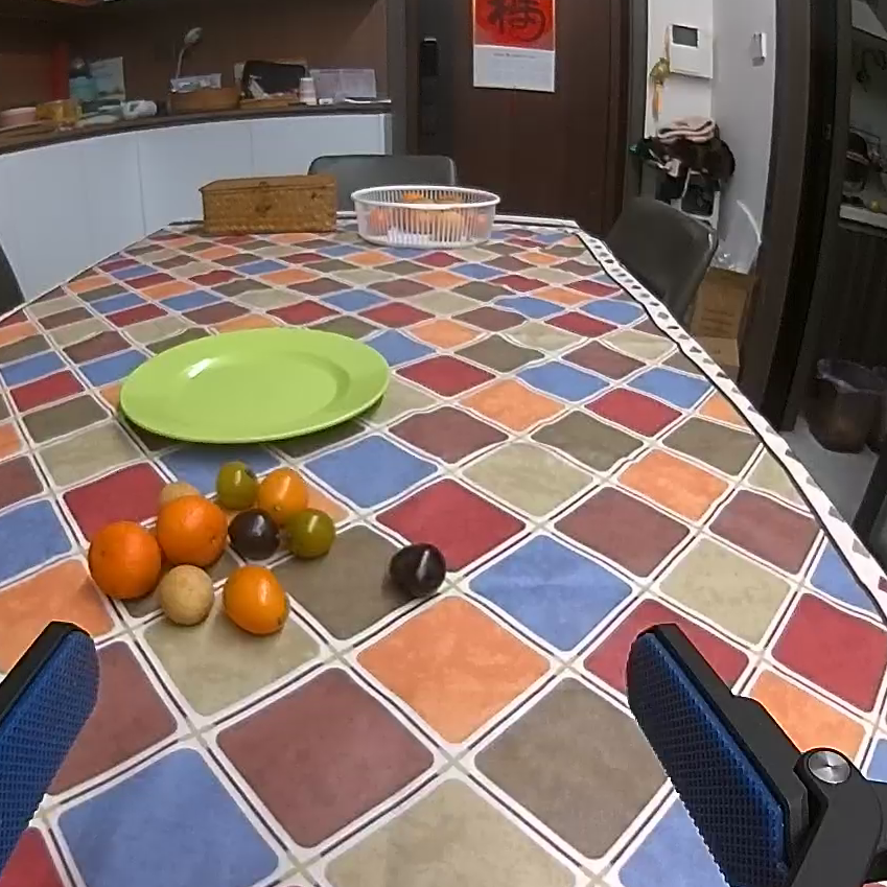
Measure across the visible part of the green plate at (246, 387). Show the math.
Actual size ≈ 21.9 cm
Edges: (120, 404), (387, 366)
Size in the image = √((387 − 120)² + (404 − 366)²) = 270 px
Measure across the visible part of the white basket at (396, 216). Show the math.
Actual size ≈ 23.2 cm
Edges: (356, 216), (493, 216)
Size in the image = 493 − 356 = 137 px
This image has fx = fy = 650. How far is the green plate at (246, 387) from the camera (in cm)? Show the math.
Distance from the camera = focal length × actual size / size in the image = 650 × 21.9 / 270 = 52.7 cm
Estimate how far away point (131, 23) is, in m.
2.073
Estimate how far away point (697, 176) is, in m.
1.900
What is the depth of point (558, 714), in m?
0.252
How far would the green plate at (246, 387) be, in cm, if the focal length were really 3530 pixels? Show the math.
Distance from the camera = focal length × actual size / size in the image = 3530 × 21.9 / 270 = 286.3 cm
